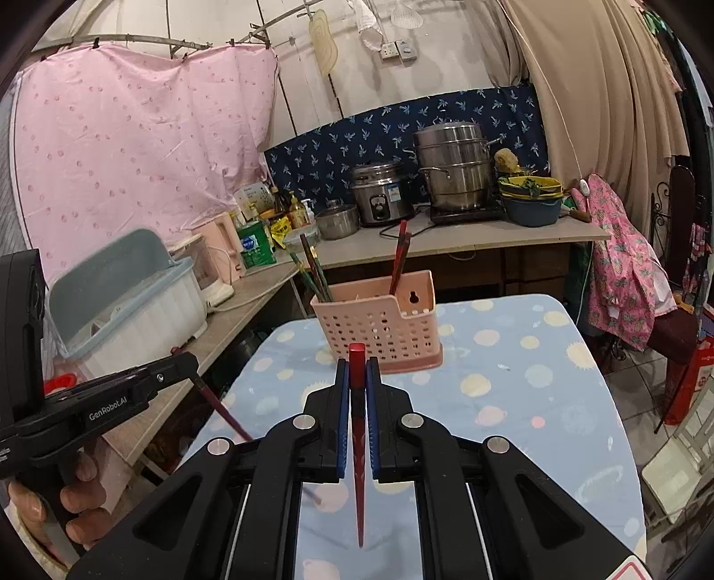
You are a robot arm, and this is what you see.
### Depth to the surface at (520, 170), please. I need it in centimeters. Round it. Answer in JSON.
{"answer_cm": 92}

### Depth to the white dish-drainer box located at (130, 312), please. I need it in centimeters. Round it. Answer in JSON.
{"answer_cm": 42}

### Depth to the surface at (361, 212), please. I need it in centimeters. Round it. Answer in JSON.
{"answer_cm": 115}

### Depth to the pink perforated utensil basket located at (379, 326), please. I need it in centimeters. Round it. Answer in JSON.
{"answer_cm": 42}

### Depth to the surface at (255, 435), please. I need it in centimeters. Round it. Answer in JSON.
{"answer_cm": 40}

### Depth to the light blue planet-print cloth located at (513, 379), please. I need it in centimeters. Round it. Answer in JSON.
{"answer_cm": 36}

